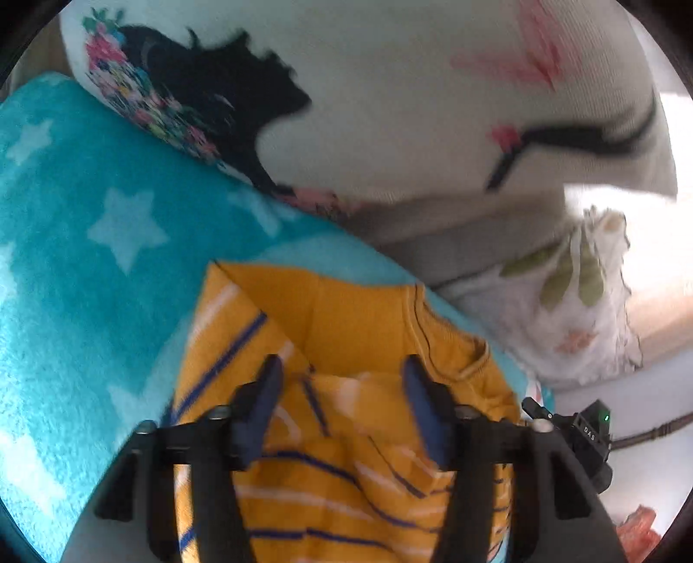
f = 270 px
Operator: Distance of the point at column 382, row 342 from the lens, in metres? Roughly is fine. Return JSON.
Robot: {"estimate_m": 0.19}
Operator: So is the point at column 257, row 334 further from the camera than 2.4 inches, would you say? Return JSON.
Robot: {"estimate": true}
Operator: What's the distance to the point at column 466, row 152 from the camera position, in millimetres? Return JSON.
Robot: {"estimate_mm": 109}
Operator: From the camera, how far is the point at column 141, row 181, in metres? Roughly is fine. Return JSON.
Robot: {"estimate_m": 0.12}
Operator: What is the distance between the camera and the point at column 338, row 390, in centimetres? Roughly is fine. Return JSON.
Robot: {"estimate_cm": 14}
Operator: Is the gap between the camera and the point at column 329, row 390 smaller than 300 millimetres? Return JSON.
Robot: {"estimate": true}
